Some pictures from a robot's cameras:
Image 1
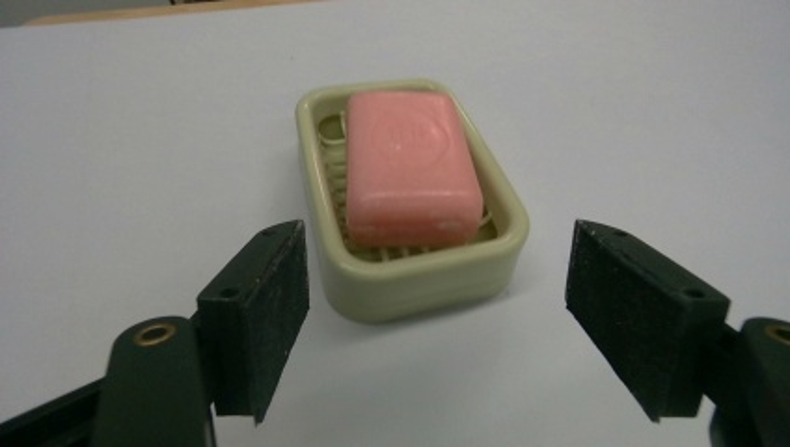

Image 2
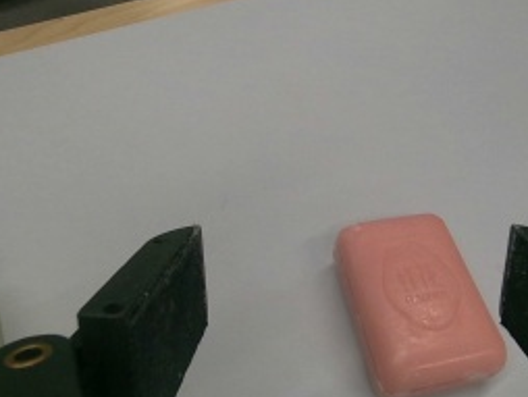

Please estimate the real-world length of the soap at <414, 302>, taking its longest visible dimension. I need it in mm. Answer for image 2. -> 75 millimeters.
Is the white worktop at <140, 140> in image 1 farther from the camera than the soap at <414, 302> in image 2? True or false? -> True.
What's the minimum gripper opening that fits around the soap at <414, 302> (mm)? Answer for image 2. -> 53 millimeters.
